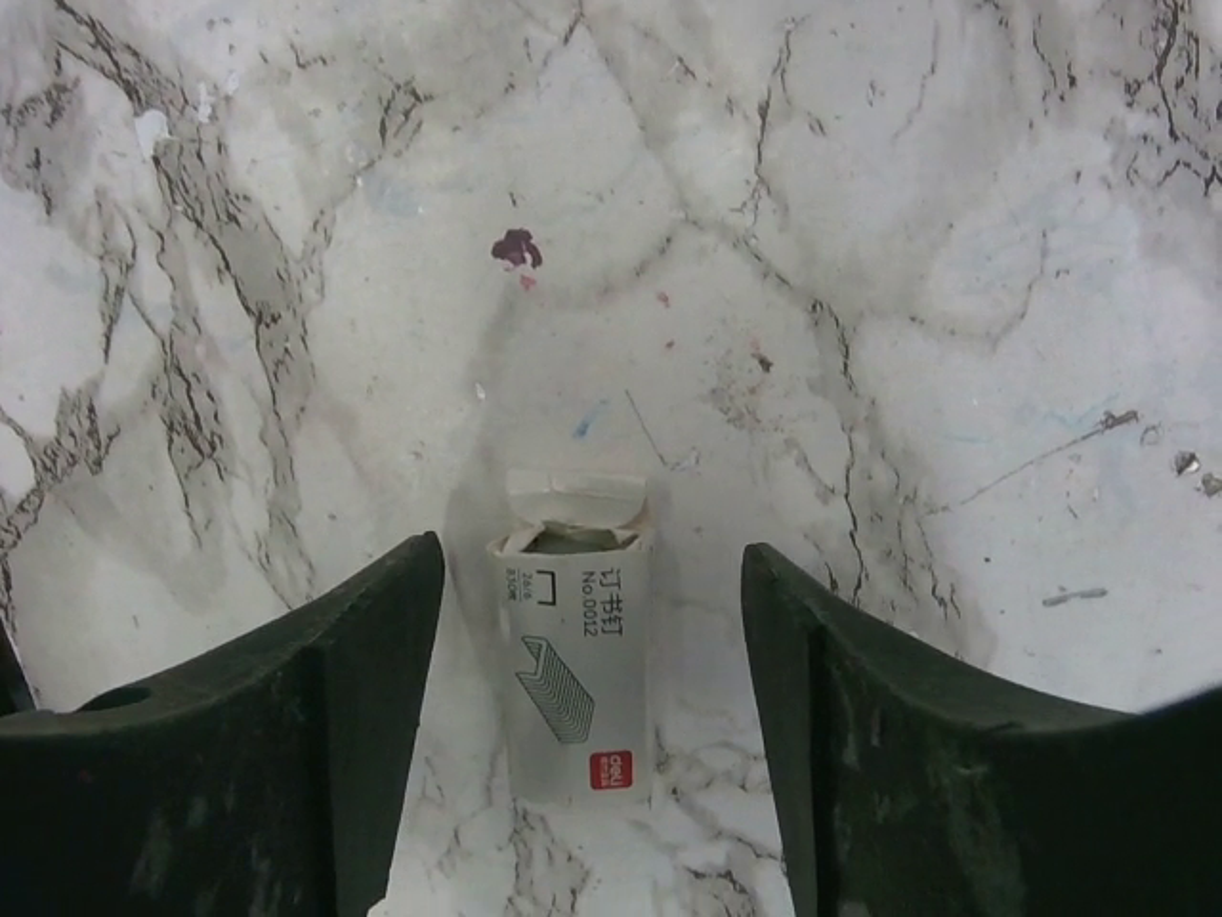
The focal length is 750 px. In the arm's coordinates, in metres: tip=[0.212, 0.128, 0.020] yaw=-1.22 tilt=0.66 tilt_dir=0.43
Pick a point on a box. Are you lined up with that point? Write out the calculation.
Box: at (569, 572)
Spot straight below the gripper: (587, 562)
Error right in the picture ≈ -0.002 m
Error up in the picture ≈ 0.001 m
Picture right, in the arm's axes = (cos(yaw), sin(yaw)) = (cos(-1.22), sin(-1.22)) = (0.344, -0.939)
Picture up, in the arm's axes = (-sin(yaw), cos(yaw)) = (0.939, 0.344)
Move = error right * picture right + error up * picture up = -0.002 * (0.344, -0.939) + 0.001 * (0.939, 0.344) = (0.000, 0.002) m
New position = tip + move = (0.212, 0.128) + (0.000, 0.002) = (0.212, 0.130) m
Length of the move = sqrt(0.000^2 + 0.002^2) = 0.002 m
Lined up (within 0.02 m)? 0.002 < 0.02, so yes
